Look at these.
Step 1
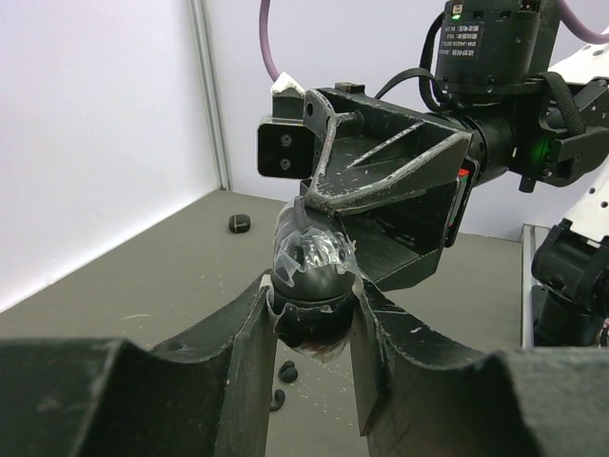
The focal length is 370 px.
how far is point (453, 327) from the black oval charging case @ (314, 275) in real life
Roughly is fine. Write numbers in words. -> forty-five centimetres
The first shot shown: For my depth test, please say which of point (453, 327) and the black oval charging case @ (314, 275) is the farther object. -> point (453, 327)
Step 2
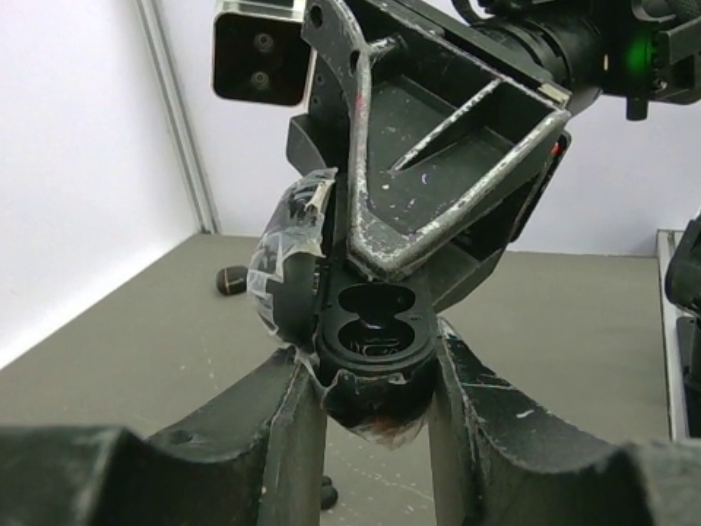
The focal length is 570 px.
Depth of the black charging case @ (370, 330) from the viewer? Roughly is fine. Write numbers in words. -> thirteen centimetres
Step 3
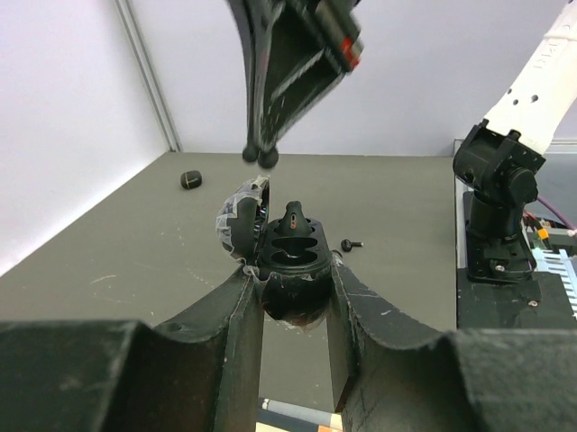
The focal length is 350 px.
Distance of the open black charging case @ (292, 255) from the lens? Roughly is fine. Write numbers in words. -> twelve centimetres
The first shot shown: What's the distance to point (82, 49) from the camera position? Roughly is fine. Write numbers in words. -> sixty-three centimetres
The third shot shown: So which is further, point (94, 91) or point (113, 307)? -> point (94, 91)
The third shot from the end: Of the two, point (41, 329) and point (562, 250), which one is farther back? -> point (41, 329)
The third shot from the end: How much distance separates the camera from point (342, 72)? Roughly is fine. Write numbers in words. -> seventy-four centimetres
